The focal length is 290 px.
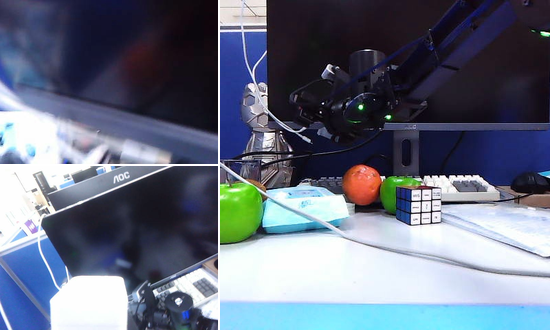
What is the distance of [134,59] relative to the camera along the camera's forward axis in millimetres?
94

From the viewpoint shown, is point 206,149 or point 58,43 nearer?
point 206,149

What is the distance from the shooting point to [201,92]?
85 millimetres

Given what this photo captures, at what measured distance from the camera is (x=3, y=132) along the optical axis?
342mm

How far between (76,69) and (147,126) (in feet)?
0.122

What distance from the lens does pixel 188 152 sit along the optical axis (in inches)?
4.03

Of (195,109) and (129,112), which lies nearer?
(195,109)

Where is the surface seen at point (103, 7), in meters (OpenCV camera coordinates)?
(-0.002, -0.022, 0.090)

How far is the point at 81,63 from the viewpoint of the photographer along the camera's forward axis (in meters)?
0.115

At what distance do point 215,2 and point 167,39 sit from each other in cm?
1.7

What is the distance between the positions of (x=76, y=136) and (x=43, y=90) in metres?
0.113

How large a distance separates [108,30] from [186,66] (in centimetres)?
2.7

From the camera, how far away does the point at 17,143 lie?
1.124 ft

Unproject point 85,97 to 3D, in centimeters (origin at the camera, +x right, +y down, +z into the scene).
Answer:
(-1.0, 0.7, 12.8)

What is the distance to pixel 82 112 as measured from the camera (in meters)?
0.137

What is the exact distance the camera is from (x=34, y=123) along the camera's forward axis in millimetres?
368

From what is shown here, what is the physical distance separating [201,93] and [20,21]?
82 millimetres

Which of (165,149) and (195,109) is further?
(165,149)

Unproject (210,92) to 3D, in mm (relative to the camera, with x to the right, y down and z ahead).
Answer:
(28, 3, 83)

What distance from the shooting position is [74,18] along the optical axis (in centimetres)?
10.1
